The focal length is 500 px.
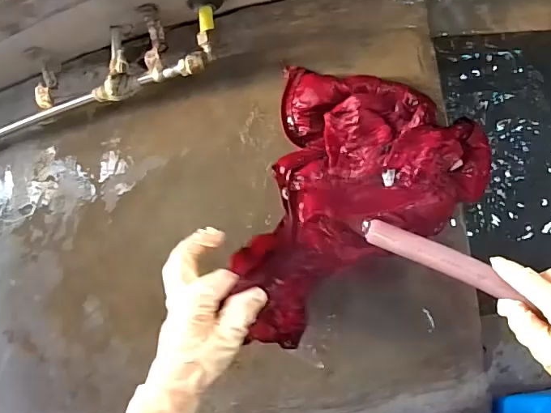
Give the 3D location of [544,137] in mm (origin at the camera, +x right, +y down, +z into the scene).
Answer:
(436, -123, 731)

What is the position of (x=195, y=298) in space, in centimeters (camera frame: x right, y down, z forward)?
(-6.9, 7.6, 41.6)

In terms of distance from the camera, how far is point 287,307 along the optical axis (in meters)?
0.475

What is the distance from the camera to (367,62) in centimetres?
61.0

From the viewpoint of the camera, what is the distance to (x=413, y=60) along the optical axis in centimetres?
60.2

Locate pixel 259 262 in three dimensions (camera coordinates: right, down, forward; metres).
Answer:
(-0.015, 0.051, 0.452)

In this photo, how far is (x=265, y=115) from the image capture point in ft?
2.098

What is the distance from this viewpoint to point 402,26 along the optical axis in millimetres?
595

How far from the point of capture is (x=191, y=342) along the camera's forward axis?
0.403 metres

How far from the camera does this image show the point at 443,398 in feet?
1.938

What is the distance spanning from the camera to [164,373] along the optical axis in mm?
396

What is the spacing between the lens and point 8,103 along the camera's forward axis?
2.289 ft
